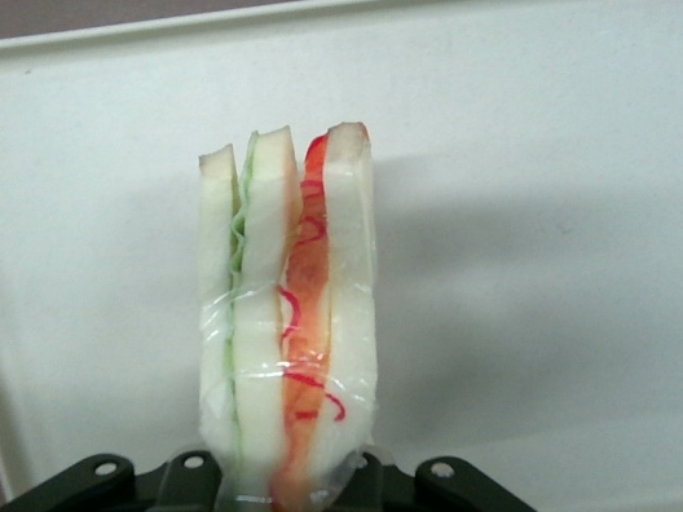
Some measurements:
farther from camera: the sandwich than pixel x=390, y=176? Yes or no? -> No.
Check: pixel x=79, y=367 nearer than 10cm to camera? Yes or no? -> No.
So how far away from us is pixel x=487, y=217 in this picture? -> 23.0cm.
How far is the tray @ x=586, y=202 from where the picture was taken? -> 23.0cm.
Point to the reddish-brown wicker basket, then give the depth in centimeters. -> I don't see the reddish-brown wicker basket anywhere in the frame.
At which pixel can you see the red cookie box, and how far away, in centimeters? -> This photo doesn't show any red cookie box.
